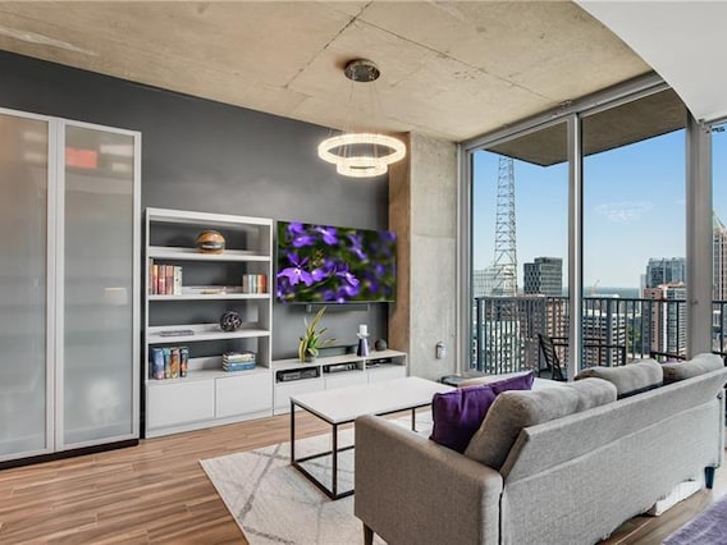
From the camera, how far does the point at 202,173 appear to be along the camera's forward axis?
4.17 meters

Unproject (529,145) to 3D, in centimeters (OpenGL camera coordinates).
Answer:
(188, 145, -480)

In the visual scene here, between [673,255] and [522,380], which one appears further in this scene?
[673,255]

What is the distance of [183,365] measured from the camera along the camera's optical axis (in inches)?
150

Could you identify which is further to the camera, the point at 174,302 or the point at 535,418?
the point at 174,302

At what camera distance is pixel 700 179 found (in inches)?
132

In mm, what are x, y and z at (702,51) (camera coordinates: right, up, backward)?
(1937, 1263, -2389)

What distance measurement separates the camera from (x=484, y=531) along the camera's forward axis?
143 centimetres

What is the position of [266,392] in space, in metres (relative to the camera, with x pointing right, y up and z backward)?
(-0.91, -1.12, -4.05)

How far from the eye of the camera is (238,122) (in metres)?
4.36

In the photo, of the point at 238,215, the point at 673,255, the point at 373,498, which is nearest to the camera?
the point at 373,498

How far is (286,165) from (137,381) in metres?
2.53

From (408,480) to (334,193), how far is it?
3.73 metres

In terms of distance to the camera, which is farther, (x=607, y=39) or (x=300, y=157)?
(x=300, y=157)

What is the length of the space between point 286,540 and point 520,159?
175 inches

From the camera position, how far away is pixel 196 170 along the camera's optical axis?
13.6ft

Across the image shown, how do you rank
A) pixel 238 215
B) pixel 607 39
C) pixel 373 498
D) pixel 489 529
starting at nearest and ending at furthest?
pixel 489 529, pixel 373 498, pixel 607 39, pixel 238 215

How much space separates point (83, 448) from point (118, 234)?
5.30 feet

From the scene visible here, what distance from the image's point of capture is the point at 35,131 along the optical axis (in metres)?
3.10

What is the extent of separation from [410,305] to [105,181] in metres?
3.22

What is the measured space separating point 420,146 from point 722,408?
3.82 meters

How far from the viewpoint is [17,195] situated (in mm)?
3068

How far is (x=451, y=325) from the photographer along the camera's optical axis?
541cm
